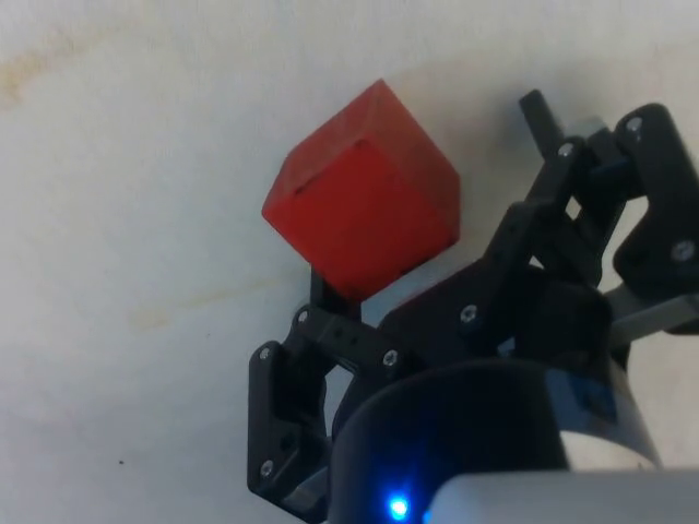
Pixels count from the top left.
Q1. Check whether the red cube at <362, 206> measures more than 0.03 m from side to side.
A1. Yes.

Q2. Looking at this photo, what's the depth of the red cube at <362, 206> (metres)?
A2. Approximately 0.216 m.

